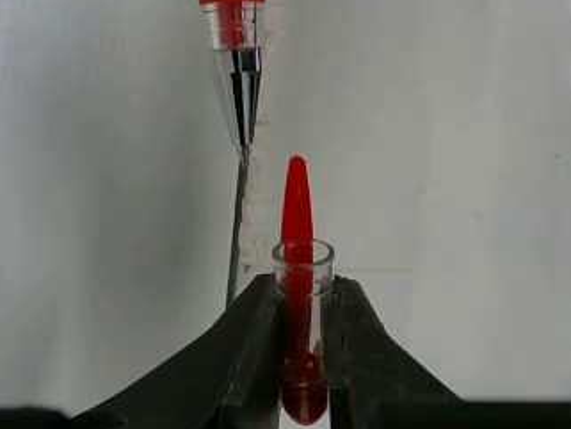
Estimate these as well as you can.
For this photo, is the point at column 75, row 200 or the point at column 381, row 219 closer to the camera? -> the point at column 75, row 200
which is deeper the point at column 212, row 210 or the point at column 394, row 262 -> the point at column 394, row 262
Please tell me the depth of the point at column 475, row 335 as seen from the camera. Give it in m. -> 0.502m
